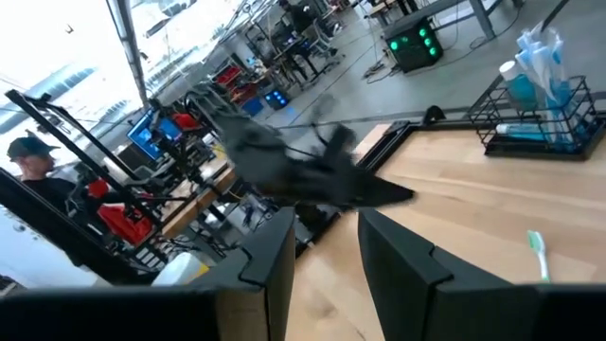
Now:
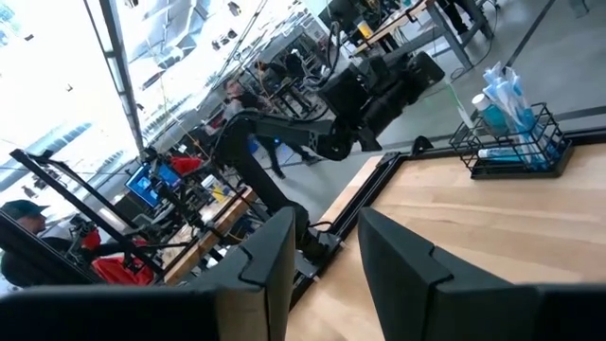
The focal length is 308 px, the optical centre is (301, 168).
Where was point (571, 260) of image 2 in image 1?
[587, 250]
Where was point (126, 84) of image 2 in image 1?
[128, 30]
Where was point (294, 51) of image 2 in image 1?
[306, 8]
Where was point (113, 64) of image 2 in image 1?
[114, 7]
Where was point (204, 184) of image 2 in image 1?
[205, 140]
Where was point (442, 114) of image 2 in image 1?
[458, 85]
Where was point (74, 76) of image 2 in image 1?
[74, 17]
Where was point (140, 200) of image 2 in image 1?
[142, 152]
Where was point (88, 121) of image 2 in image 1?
[90, 67]
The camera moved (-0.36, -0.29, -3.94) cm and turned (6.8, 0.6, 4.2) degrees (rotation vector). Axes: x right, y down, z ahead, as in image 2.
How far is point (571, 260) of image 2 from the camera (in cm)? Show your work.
Match in image 1: (587, 250)
Lens distortion: small
With the camera's turn undone = (587, 250) rotated by (-6.8, -0.6, -4.2) degrees = (598, 268)
Parallax in x = 598 - 571 = 27 px
Pixels from centre = 598 - 301 = 297 px
Depth = (focal length * move right - pixels from centre * move ahead) / parallax = (308 * (-0.36) - 297 * (-3.94)) / 27 = (-110.88 - (-1170.18)) / 27 = 1059.3 / 27 = 39.2 cm
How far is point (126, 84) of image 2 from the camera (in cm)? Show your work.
Match in image 1: (128, 30)
Lens distortion: small
With the camera's turn undone = (128, 30) rotated by (-6.8, -0.6, -4.2) degrees = (123, 84)
Parallax in x = 123 - 126 = -3 px, too small to triangulate
Depth by eye ≈ 361.6 cm
